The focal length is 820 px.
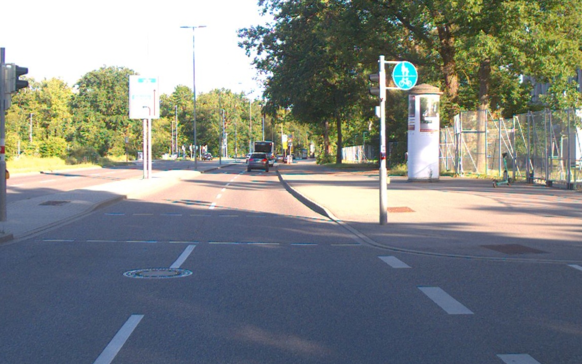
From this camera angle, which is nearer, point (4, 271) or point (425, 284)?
point (425, 284)

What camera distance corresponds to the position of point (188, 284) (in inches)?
373

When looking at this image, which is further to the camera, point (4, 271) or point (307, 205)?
point (307, 205)

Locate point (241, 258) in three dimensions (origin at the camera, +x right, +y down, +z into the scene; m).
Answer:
(-0.73, 1.07, 12.01)

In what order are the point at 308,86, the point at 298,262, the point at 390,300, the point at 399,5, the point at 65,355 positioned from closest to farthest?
the point at 65,355 → the point at 390,300 → the point at 298,262 → the point at 399,5 → the point at 308,86

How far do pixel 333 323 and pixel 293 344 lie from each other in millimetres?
903

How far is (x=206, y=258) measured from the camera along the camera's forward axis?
11.9 metres

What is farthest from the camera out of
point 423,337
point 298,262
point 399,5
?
point 399,5

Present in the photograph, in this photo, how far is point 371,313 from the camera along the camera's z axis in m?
7.79

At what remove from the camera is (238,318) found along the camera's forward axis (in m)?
7.65

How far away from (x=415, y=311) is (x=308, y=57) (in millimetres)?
61278

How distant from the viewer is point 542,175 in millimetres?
32138

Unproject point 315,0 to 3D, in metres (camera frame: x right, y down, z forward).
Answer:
(2.04, -14.25, 67.30)

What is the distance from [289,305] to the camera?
324 inches

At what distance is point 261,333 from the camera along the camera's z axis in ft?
23.0

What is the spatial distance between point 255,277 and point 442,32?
4638 centimetres

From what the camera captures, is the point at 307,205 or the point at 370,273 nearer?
the point at 370,273

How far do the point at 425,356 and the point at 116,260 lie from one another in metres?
6.35

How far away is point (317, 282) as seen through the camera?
9588 mm

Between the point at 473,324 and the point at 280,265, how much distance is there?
413 centimetres

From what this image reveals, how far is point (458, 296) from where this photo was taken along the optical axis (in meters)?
8.71

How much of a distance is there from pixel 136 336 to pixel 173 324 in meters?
0.62

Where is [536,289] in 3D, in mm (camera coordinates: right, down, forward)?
(2676, 1117, 9074)
